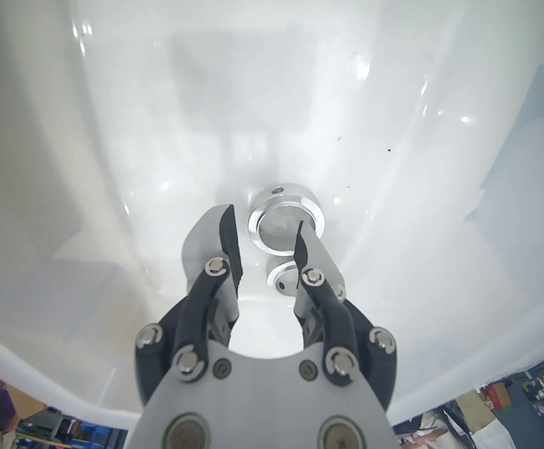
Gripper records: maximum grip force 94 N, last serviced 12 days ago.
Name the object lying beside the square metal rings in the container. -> The metal rings are round, not square.
Need depth of the point at 409,430 from the camera. Measure in millimetres. A rough figure will do. Reply in plain English. -> The point at 409,430 lies at roughly 1690mm from the camera.
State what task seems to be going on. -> Picking up round metal parts from a white container
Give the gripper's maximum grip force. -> 94 N
Tell me the distance between the point at 273,234 and the white tray at 383,127. Measure in millimetres. A rough figure will do. Reply in plain English. -> The 3D distance between the point at 273,234 and the white tray at 383,127 comes to 90mm.
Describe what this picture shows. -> A two-fingered robot gripper reaches down into a glossy white container holding two round, silvery ring-shaped objects, with clutter visible outside the container at the lower corners.
